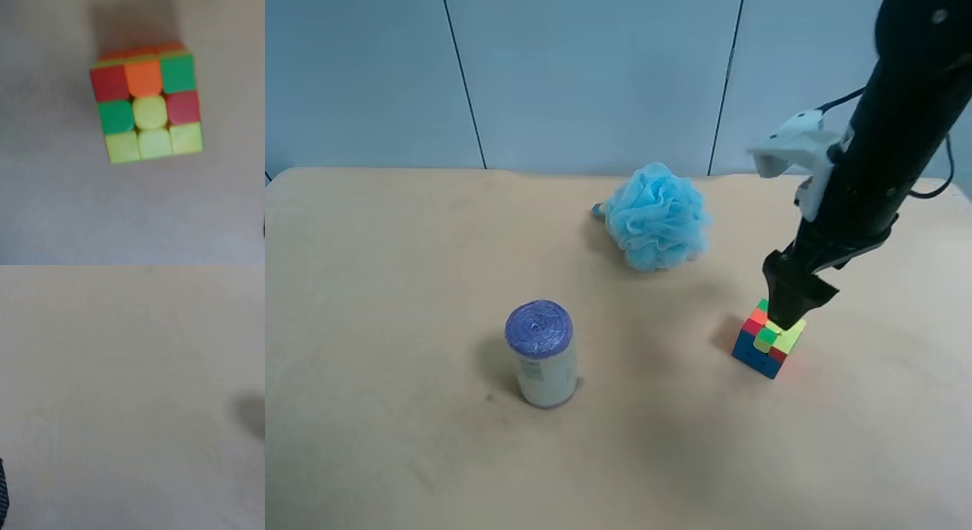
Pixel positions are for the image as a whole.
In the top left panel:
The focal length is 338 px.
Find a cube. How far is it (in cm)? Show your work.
Location: (147, 108)
Opposite edges: (99, 109), (197, 95)
Size in pixels = sqrt((197 - 99)**2 + (109 - 95)**2) = 99 px
Actual size ~ 5.4 cm
Distance = focal length * actual size / size in pixels = 338 * 5.4 / 99 = 18.4 cm
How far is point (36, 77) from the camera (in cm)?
23.2
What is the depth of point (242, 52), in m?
0.237
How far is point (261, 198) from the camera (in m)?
0.280
